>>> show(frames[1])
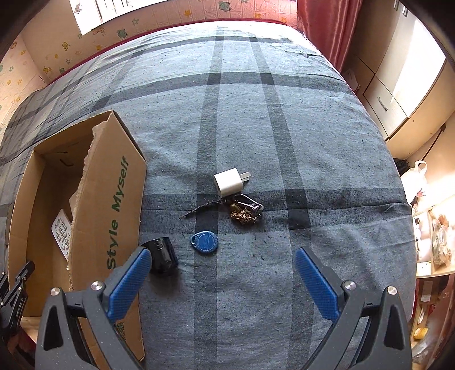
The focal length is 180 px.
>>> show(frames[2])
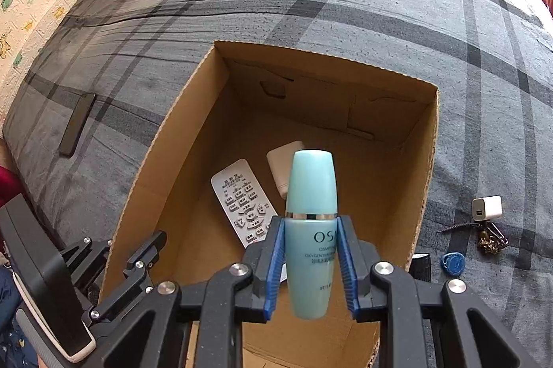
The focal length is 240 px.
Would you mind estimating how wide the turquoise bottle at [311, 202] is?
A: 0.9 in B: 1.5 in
A
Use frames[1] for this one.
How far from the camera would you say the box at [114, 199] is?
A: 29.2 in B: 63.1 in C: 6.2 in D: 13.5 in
C
